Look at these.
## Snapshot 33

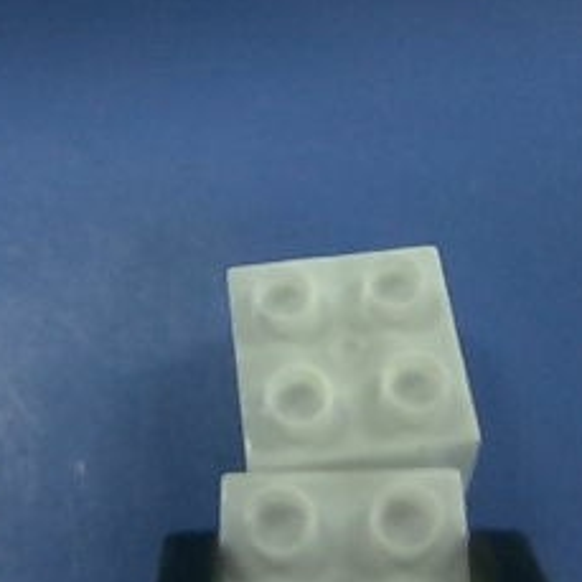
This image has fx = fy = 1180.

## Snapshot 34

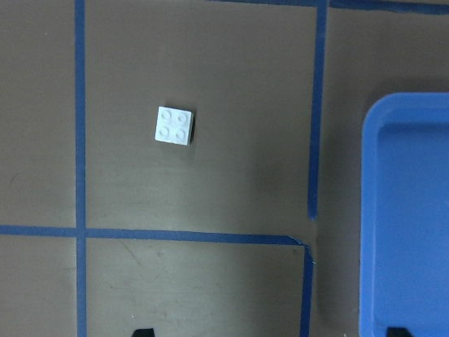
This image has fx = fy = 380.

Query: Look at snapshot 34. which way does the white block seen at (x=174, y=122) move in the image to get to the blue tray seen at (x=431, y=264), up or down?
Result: Down.
